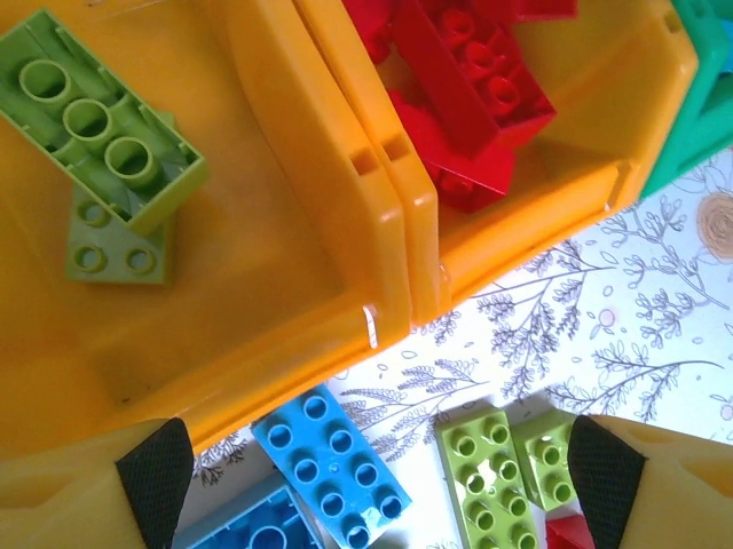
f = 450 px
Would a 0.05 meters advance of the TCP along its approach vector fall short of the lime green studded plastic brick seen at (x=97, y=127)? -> Yes.
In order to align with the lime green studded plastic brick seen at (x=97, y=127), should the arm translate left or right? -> left
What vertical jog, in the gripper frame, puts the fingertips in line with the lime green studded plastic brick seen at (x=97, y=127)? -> Up by 0.053 meters.
